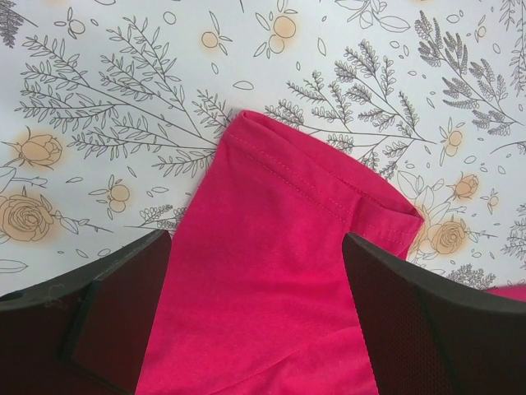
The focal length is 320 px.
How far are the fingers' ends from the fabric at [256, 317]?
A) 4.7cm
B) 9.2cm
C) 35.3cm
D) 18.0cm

B

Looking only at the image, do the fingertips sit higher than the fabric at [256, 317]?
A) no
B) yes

B

